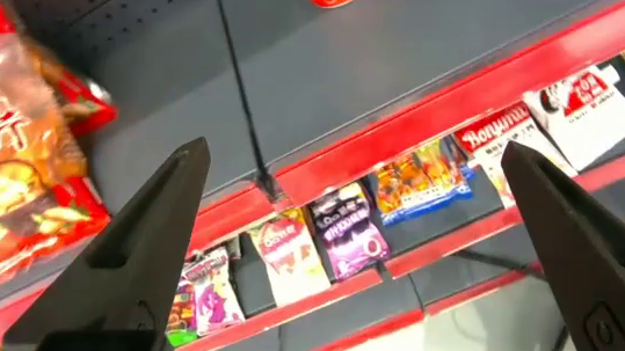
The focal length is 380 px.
Which would the camera see as farther away: pixel [253, 36] or pixel [473, 147]? Pixel [473, 147] is further.
Which would the camera see as farther away: pixel [260, 66] or pixel [487, 49]? Pixel [260, 66] is further.
Which would the camera see as farther away: pixel [80, 334] or pixel [75, 190]? Pixel [75, 190] is further.
If you stretched a string from pixel [46, 63] straight to pixel [260, 66], how long would it be, in centimetres? Round it. About 23 centimeters, straight-line.
From the camera, how far is pixel [46, 63], in centimetres? Round it. Around 41 centimeters.
